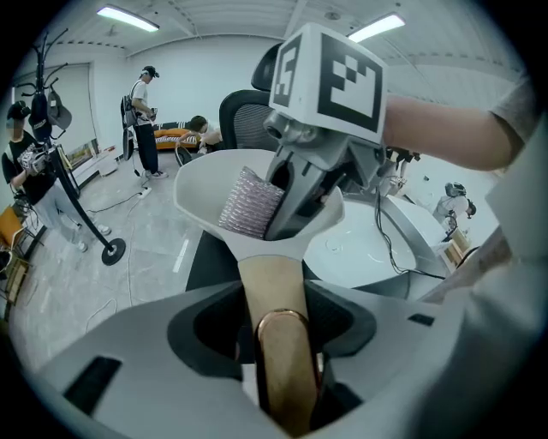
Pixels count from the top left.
The spot at column 317, row 179 and the spot at column 202, row 262: distance?
A) 36.3 cm B) 19.9 cm
B)
Which is closer to where the photo was taken from, the spot at column 317, row 179 or the spot at column 331, row 266?
A) the spot at column 317, row 179 B) the spot at column 331, row 266
A)
In terms of depth, which comes first from the camera: the spot at column 202, row 262 or the spot at column 392, row 217?
A) the spot at column 392, row 217 B) the spot at column 202, row 262
B)
How far does the camera sit from the spot at column 319, row 152?
A) 4.2 cm B) 8.9 cm C) 13.0 cm D) 6.2 cm
B)
I'm wondering how far the spot at column 392, row 217 is from the spot at column 178, row 267.
A) 138.0 cm B) 88.6 cm
A)
Is the spot at column 178, row 267 or the spot at column 336, row 268 the nearer one?
A) the spot at column 336, row 268 B) the spot at column 178, row 267
A)
